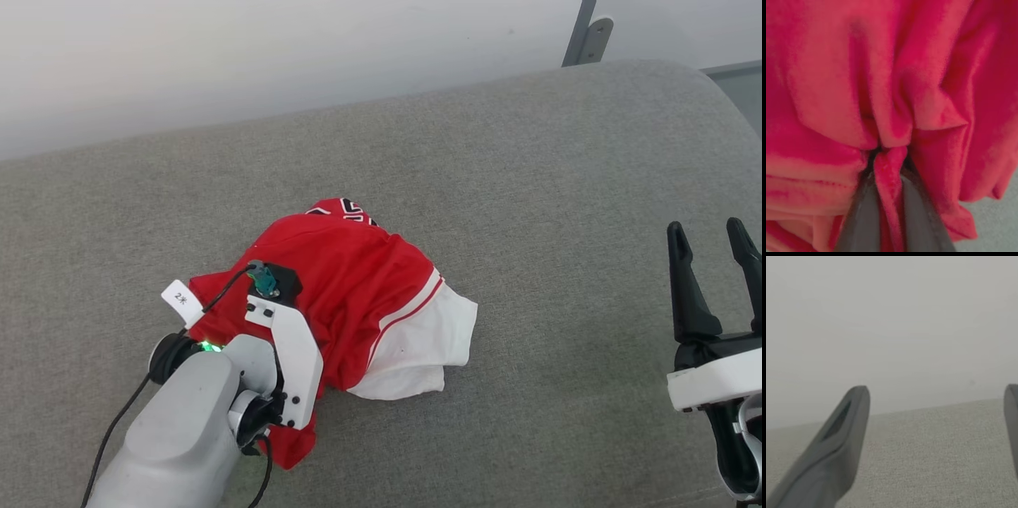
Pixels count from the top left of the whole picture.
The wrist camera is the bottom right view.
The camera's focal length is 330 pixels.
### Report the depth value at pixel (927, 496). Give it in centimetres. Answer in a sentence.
From where the picture was taken, pixel (927, 496) is about 35.5 centimetres away.

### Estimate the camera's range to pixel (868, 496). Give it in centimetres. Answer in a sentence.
In camera coordinates, pixel (868, 496) has a depth of 37.0 centimetres.

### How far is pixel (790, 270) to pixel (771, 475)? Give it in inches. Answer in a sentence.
Pixel (771, 475) lies at a distance from pixel (790, 270) of about 13.5 inches.

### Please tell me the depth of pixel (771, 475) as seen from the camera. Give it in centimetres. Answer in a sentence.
The depth of pixel (771, 475) is 43.1 centimetres.

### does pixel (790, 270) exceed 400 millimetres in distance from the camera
Yes

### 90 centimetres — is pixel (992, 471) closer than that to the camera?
Yes

